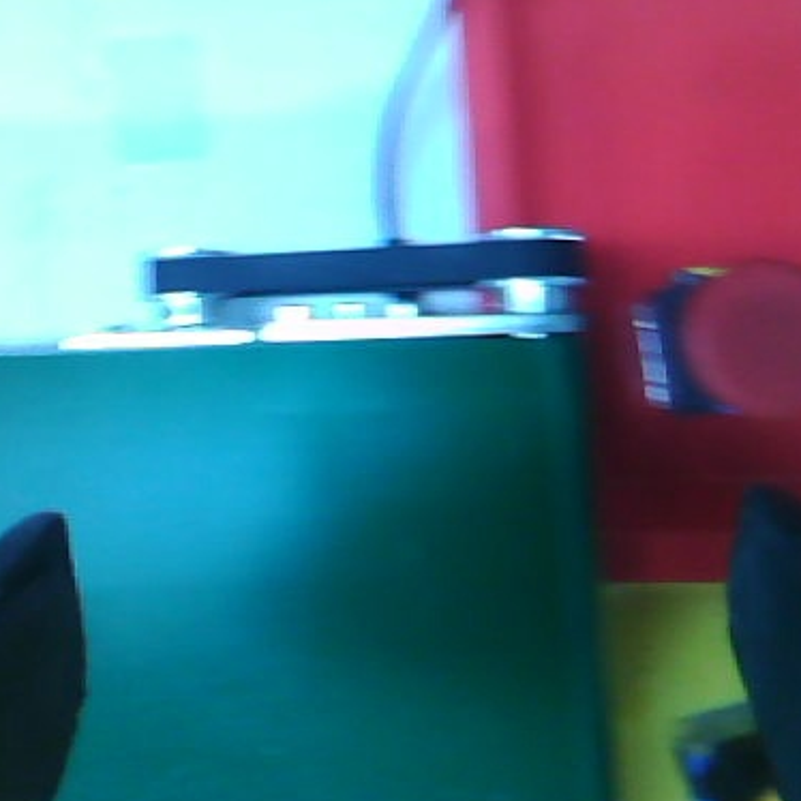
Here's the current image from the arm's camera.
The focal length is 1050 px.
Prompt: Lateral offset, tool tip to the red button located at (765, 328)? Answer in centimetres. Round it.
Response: right 8 cm

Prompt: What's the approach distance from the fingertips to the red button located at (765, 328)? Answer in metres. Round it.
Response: 0.13 m

